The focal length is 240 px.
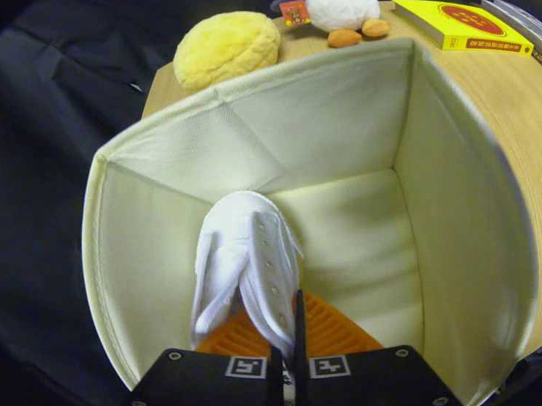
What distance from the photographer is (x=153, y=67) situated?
1.993 ft

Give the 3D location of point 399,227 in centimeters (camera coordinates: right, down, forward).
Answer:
(11.8, 2.7, 19.9)

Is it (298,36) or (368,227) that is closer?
(368,227)

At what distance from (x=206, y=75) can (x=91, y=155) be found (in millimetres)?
595

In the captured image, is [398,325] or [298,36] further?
[298,36]

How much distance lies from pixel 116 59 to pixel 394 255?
877 millimetres

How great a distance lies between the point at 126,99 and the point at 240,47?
2.005ft

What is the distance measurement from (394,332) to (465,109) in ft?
0.75

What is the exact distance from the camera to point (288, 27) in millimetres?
326

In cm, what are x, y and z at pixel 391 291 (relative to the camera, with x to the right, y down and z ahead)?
(11.2, 9.7, 19.2)

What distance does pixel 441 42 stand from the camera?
7.99 inches

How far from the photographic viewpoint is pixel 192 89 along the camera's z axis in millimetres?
290

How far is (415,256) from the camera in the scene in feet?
0.62

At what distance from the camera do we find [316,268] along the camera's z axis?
0.23m

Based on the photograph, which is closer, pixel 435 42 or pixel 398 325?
pixel 398 325

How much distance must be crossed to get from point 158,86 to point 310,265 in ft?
1.72

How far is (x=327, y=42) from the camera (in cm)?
27.8

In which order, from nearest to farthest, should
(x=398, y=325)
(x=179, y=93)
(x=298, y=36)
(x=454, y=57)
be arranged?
(x=398, y=325)
(x=454, y=57)
(x=298, y=36)
(x=179, y=93)

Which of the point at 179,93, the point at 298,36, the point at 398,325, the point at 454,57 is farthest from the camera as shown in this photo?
the point at 179,93

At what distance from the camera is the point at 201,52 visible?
0.780ft

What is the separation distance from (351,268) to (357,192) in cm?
8.5

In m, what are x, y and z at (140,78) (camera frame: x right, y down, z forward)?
(-0.440, -0.465, 0.608)

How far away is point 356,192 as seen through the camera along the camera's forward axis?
22.1 centimetres
